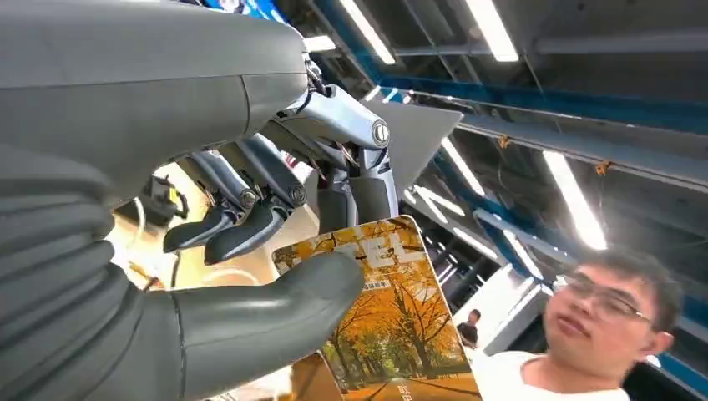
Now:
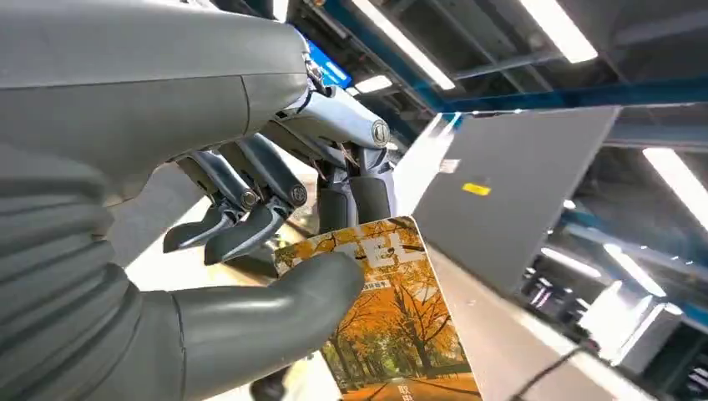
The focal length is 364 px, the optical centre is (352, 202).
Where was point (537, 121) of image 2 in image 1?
[409, 113]
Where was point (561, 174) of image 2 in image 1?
[413, 163]
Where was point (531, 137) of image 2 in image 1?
[402, 127]
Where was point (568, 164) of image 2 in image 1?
[419, 156]
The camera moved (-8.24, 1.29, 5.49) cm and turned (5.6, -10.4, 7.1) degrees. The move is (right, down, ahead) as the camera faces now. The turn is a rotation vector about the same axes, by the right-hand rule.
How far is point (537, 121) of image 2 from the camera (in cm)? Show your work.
Same point in image 1: (409, 113)
Lens distortion: small
Without the rotation = (409, 113) rotated by (-5.6, 10.4, -7.1) degrees = (468, 136)
Parallax in x = 468 − 537 = -69 px
Pixels from centre = 468 − 352 = 116 px
Depth = (focal length × move right − pixels from centre × move ahead) / parallax = (364 × (-8.24) − 116 × 5.49) / (-69) = (-2999.36 − 636.84) / (-69) = -3636.2 / (-69) = 52.7 cm
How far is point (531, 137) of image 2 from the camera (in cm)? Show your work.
Same point in image 1: (402, 127)
Lens distortion: small
Without the rotation = (402, 127) rotated by (-5.6, 10.4, -7.1) degrees = (462, 151)
Parallax in x = 462 − 531 = -69 px
Pixels from centre = 462 − 352 = 110 px
Depth = (focal length × move right − pixels from centre × move ahead) / parallax = (364 × (-8.24) − 110 × 5.49) / (-69) = (-2999.36 − 603.9) / (-69) = -3603.26 / (-69) = 52.2 cm
